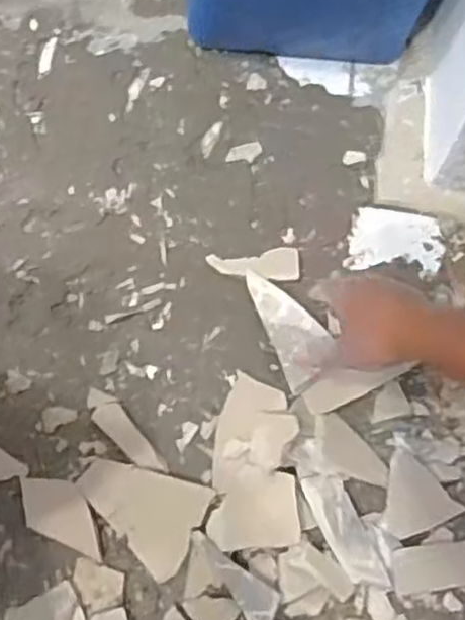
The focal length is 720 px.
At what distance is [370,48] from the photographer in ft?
2.813

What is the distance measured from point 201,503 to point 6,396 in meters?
0.214

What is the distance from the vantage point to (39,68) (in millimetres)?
846

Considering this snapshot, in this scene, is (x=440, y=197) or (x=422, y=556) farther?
(x=440, y=197)

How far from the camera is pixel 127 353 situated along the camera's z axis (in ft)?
2.377

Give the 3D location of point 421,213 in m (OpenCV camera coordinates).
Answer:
(0.208, -0.109, 0.801)

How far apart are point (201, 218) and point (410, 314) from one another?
0.309 meters

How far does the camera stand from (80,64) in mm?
850

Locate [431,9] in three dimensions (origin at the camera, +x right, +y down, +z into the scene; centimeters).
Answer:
(23.8, -36.3, 84.9)

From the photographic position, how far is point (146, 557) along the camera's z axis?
2.126 ft

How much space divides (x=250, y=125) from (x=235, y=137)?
25 mm

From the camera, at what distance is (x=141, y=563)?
2.128ft

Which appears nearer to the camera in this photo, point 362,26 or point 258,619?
point 258,619

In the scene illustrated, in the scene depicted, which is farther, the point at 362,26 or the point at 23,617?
the point at 362,26

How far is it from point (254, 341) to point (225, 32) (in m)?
0.358

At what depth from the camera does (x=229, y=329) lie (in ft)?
2.405

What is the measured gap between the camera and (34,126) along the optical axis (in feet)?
2.670

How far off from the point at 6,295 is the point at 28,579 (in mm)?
273

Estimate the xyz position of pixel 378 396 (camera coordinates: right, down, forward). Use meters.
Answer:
(0.141, 0.082, 0.718)

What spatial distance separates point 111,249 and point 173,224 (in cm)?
7.3

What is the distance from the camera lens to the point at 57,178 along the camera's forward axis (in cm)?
79.1
